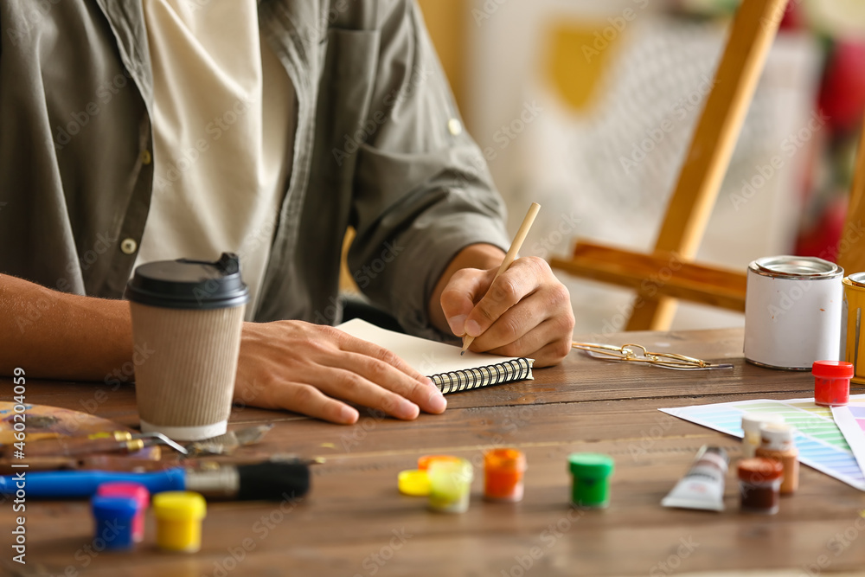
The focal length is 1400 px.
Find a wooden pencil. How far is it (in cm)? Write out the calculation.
Pixel: (509, 256)
Endpoints: (459, 353), (537, 204)
Apparent size = √((537 − 459)² + (353 − 204)²) = 168 px
Real size ≈ 15.1 cm
Depth = focal length × real size ÷ apparent size = 1400 × 15.1 ÷ 168 = 125.8 cm
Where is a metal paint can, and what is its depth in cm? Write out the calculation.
Pixel: (792, 311)
Endpoints: (785, 368), (800, 256)
Apparent size = √((800 − 785)² + (368 − 256)²) = 113 px
Real size ≈ 10.3 cm
Depth = focal length × real size ÷ apparent size = 1400 × 10.3 ÷ 113 = 127.6 cm
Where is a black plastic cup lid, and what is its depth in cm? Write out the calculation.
Pixel: (189, 284)
Endpoints: (126, 285), (244, 284)
Apparent size = √((244 − 126)² + (285 − 284)²) = 118 px
Real size ≈ 8.5 cm
Depth = focal length × real size ÷ apparent size = 1400 × 8.5 ÷ 118 = 100.8 cm
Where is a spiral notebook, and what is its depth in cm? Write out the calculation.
Pixel: (444, 360)
Endpoints: (336, 327), (532, 377)
Apparent size = √((532 − 336)² + (377 − 327)²) = 202 px
Real size ≈ 17.6 cm
Depth = focal length × real size ÷ apparent size = 1400 × 17.6 ÷ 202 = 122.0 cm
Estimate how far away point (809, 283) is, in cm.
124.4
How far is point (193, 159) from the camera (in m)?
1.526
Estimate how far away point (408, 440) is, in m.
1.068
